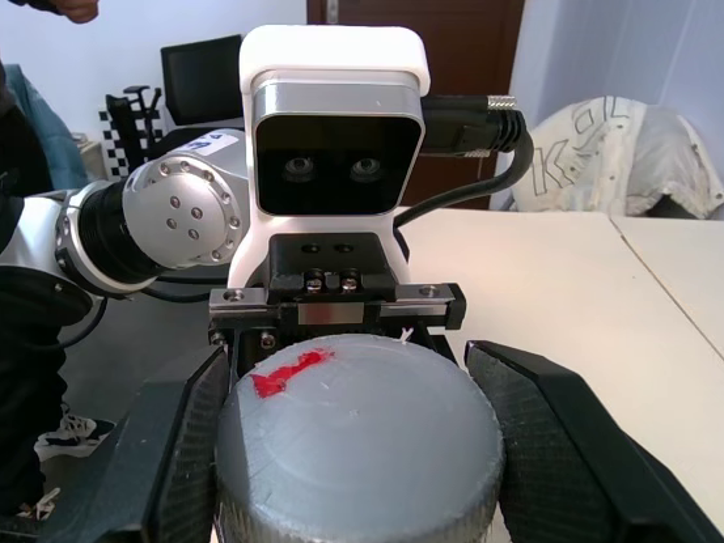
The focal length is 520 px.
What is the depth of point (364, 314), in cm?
14.7
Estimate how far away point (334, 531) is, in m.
0.068
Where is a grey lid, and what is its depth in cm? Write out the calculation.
Location: (360, 452)
Endpoints: (217, 452), (502, 467)
Apparent span = √((502 - 217)² + (467 - 452)²) = 285 px
Actual span ≈ 4.3 cm
Depth = focal length · actual span / apparent span = 520 · 4.3 / 285 = 7.8 cm
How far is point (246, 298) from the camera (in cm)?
14.9
